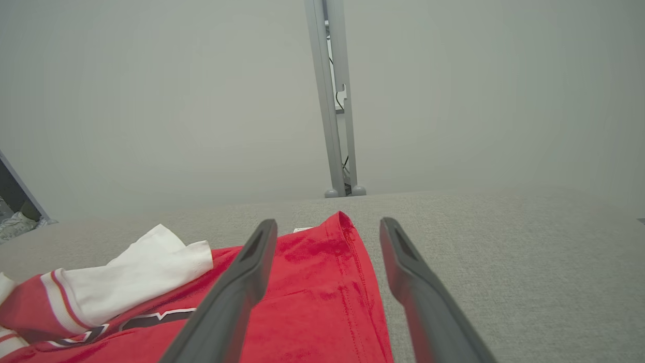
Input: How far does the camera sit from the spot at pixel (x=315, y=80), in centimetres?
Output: 60.4
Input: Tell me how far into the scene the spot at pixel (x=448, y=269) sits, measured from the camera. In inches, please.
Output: 9.1
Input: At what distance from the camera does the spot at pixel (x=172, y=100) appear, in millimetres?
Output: 640
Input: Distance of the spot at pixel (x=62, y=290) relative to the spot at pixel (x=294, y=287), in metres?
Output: 0.184
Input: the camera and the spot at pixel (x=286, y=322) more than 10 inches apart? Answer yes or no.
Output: No
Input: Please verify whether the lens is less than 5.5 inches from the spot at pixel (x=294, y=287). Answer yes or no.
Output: No
